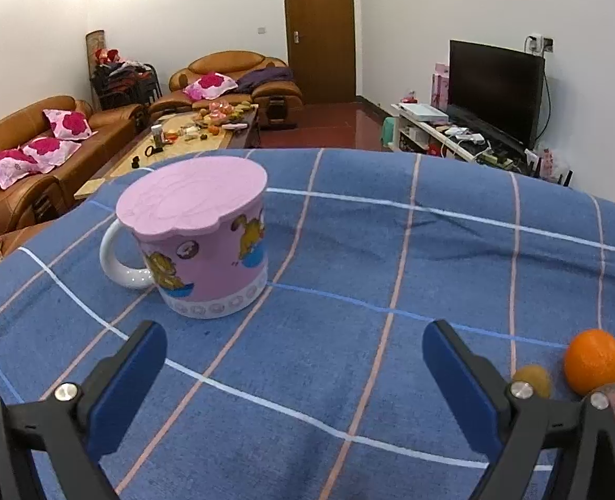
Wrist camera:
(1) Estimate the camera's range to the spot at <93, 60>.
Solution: Somewhere near 280.9 cm.
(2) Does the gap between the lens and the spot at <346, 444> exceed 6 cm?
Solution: Yes.
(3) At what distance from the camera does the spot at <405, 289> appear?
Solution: It's about 22.1 cm away.
